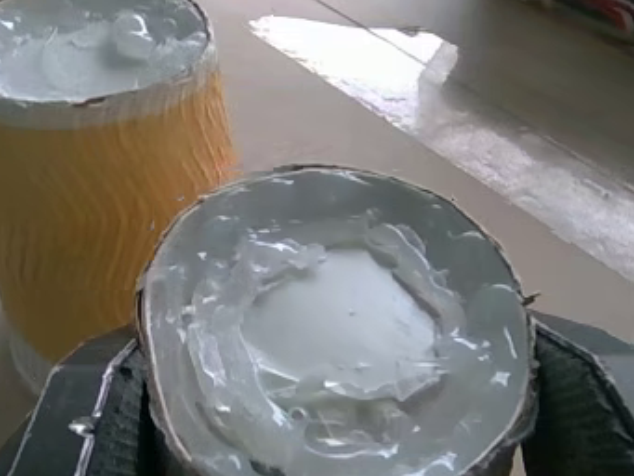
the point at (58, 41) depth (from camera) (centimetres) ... 14.7
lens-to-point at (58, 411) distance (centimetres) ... 7.3
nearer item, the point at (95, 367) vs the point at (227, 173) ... point at (95, 367)
